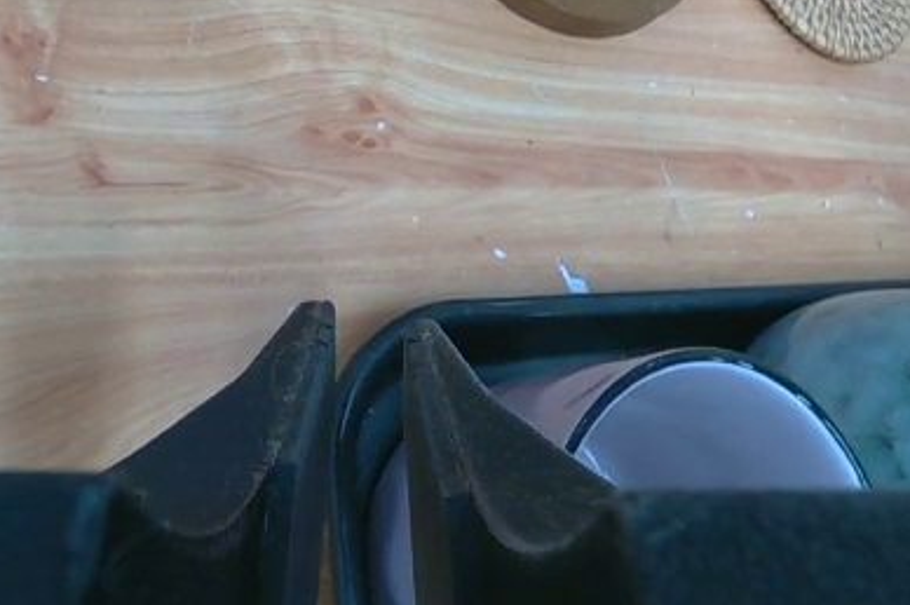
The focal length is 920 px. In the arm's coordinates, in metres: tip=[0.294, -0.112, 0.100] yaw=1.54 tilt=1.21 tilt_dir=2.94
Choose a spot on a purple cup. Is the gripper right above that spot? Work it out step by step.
Purple cup: at (709, 437)
Going straight down, the gripper lands at: (226, 390)
Gap right in the image ≈ 0.097 m
Gap up in the image ≈ -0.010 m
Image right, in the arm's axes = (cos(yaw), sin(yaw)) = (cos(1.54), sin(1.54)) = (0.031, 1.000)
Image up, in the arm's axes = (-sin(yaw), cos(yaw)) = (-1.000, 0.031)
Move = gap right × image right + gap up × image up = 0.097 × (0.031, 1.000) + (-0.010) × (-1.000, 0.031) = (0.013, 0.097) m
Goal = tip + move = (0.294, -0.112) + (0.013, 0.097) = (0.307, -0.015) m
Distance to move = √(0.013² + 0.097²) = 0.098 m
Lined up (within 0.02 m)? 0.098 ≥ 0.02, so no
